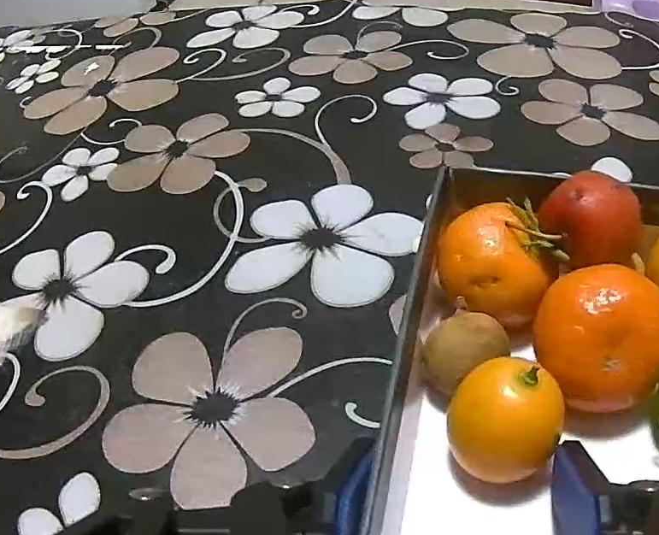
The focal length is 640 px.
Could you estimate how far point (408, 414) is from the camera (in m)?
0.164

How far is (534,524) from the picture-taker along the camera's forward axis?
156 millimetres

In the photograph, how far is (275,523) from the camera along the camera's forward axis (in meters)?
0.093

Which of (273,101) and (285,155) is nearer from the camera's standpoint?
(285,155)

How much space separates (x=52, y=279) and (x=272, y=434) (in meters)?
0.126

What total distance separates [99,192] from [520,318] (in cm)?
20.4

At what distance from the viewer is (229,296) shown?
233 millimetres

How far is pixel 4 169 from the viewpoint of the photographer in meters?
0.319

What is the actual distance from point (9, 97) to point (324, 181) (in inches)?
10.18

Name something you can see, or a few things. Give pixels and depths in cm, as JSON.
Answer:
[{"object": "floral table", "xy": [128, 181], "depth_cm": 29.3}]

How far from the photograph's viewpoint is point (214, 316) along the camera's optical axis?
0.745ft

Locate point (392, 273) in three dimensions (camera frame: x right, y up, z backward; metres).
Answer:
(0.023, -0.002, -0.233)

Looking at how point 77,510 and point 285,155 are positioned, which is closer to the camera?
point 77,510

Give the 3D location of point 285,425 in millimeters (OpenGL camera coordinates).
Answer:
(-15, -48, -191)

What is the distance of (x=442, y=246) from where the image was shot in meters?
0.194

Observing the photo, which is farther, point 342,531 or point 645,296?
point 645,296

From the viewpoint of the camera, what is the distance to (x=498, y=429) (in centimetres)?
14.9

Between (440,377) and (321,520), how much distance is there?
7.7 centimetres
